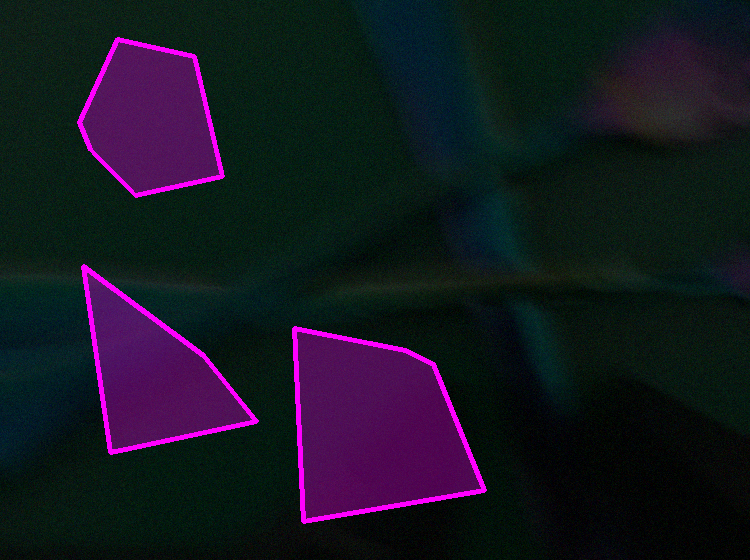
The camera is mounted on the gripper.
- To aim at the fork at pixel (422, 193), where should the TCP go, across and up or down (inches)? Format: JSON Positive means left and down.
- {"left_in": 0.7, "down_in": -1.3}
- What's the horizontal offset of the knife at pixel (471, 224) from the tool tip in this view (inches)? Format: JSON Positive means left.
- {"left_in": 0.4}
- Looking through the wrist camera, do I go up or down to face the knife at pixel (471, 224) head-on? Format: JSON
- {"value": "up"}
